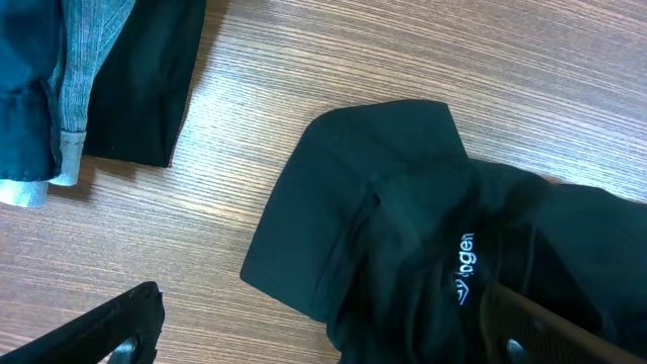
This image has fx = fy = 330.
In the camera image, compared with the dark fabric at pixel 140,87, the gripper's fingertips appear lower.
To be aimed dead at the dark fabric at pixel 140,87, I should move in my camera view up.
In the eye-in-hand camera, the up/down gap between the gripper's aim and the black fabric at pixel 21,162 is 0.015 m up.
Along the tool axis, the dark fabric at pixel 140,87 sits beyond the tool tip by 0.124 m.
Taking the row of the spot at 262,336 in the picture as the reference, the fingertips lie above it.
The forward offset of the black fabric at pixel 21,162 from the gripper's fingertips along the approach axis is 0.067 m.
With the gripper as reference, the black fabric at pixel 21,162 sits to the left.
